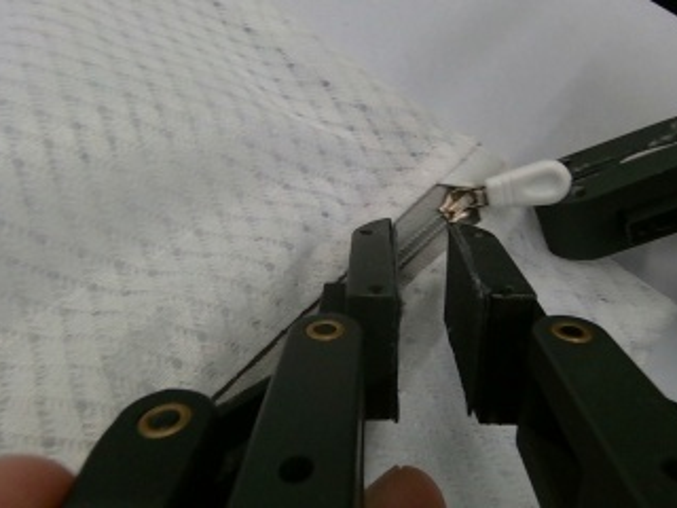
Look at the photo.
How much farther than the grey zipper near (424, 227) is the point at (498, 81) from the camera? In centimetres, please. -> 5.0 cm.
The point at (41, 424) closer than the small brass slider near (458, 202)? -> Yes.
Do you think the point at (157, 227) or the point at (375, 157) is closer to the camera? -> The point at (157, 227).
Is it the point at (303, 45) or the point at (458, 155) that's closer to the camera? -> The point at (458, 155).
